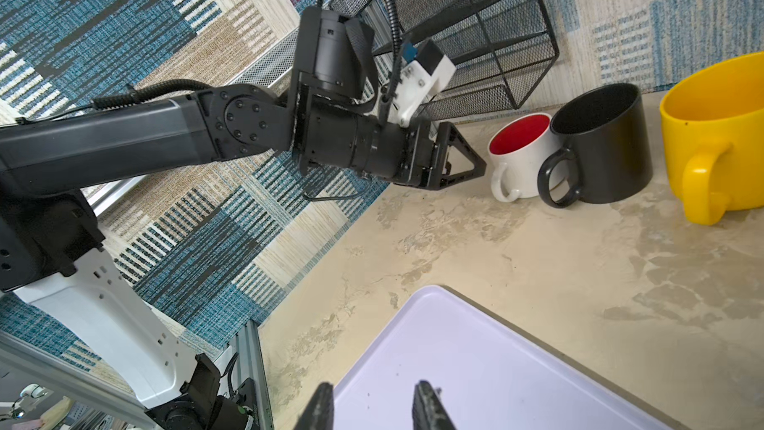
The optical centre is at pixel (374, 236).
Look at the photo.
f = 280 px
Where does the handle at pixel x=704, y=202 lie, in inches, relative to the point between the gripper's closed fingertips? Use camera axes x right, y down, z forward.
[10.2, -3.0, 5.0]

Please report the offset of the black mug from the fingertips as a signed x, y, z triple in inches along the camera axes x right, y down, z forward.
[9.4, -5.8, 7.5]

